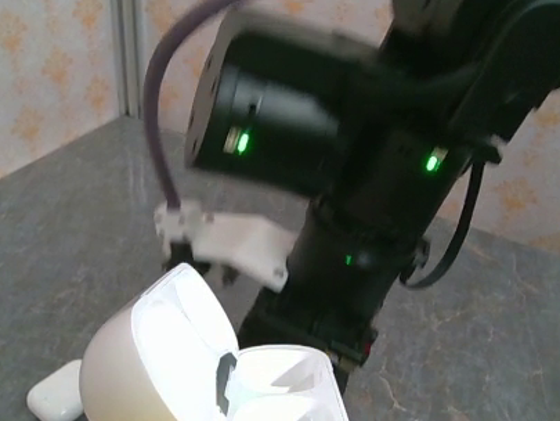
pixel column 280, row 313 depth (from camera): 27 cm
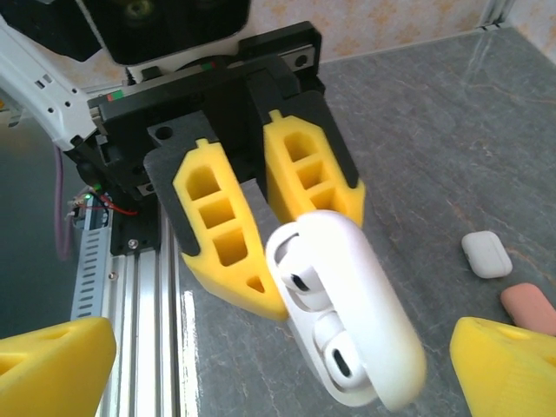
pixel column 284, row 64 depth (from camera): 13 cm
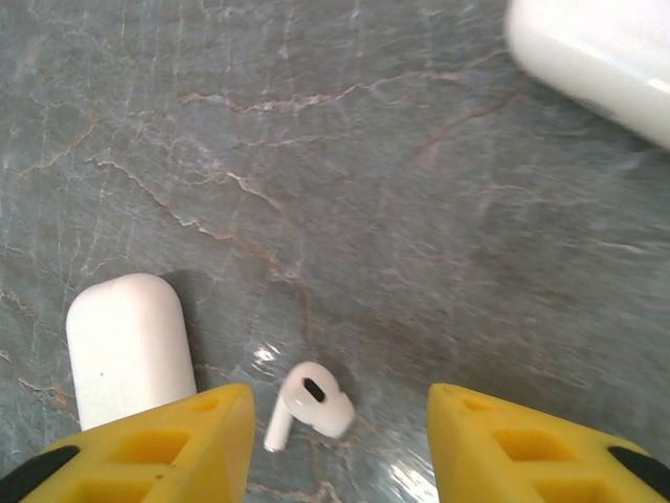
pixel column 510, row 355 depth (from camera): 10 cm
